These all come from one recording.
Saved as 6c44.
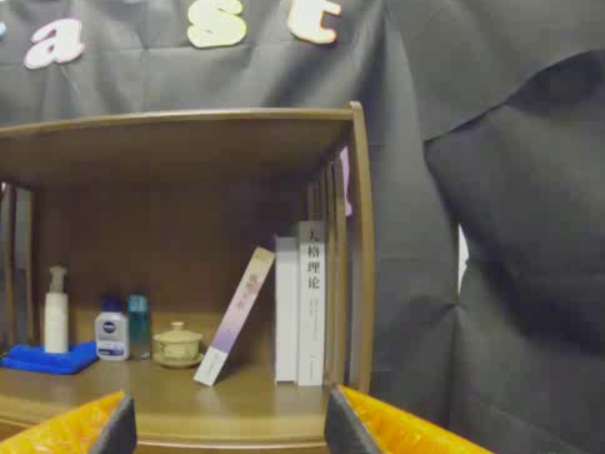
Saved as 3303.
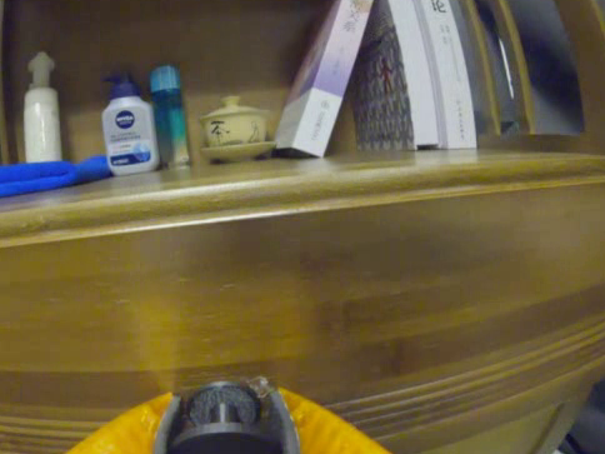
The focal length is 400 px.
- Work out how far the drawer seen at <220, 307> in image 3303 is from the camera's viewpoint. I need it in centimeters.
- Around 14.0 cm.
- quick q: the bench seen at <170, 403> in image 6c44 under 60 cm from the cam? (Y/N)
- Y
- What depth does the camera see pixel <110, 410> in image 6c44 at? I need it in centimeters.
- The camera is 11.7 cm from pixel <110, 410> in image 6c44.
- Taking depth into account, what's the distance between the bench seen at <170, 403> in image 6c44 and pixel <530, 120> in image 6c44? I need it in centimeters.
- I'd say 85.0 cm.
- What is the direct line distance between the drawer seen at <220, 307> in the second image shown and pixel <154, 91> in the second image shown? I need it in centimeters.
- Somewhere around 37.1 cm.
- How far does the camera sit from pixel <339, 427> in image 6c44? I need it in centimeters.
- Looks like 13.1 cm.
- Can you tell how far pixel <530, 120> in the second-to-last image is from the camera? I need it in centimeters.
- It's roughly 69.7 cm from the lens.
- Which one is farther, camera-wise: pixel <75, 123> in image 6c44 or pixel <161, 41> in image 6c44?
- My answer is pixel <161, 41> in image 6c44.
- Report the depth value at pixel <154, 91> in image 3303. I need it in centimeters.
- The depth is 41.3 cm.
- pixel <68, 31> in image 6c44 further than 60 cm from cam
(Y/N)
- Y
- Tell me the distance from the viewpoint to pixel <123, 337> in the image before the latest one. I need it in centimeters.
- Roughly 62.1 cm from the viewpoint.
